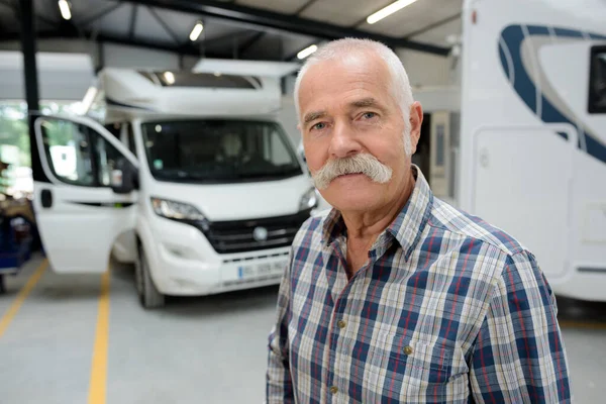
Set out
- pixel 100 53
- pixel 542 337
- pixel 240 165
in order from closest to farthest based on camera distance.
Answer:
pixel 542 337, pixel 240 165, pixel 100 53

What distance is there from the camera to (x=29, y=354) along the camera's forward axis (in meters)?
4.33

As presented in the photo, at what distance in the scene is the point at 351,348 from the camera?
4.36ft

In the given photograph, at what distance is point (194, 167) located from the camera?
5.30 metres

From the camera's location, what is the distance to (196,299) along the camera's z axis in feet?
19.0

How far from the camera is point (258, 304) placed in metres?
5.60

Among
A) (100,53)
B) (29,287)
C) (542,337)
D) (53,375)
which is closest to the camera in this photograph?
(542,337)

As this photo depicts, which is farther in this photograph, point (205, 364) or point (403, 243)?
point (205, 364)

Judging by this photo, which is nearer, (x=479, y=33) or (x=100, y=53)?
(x=479, y=33)

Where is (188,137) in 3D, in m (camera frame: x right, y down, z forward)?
(-1.29, -0.72, 5.46)

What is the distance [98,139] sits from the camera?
5.48m

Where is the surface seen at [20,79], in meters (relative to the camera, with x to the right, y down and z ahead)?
(-8.90, -3.87, 15.33)

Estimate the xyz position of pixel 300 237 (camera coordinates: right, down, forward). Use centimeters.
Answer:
(-1, 13, 173)

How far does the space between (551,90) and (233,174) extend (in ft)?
10.5

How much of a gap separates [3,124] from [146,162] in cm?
1221

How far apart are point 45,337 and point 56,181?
1.64 metres

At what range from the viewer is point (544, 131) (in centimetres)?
424

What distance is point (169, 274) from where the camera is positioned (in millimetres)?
4809

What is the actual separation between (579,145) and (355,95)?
146 inches

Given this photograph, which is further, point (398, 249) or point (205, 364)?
point (205, 364)

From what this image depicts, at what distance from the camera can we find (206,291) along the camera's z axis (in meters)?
4.84

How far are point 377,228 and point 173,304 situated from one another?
4643 millimetres

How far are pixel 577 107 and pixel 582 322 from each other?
217 cm
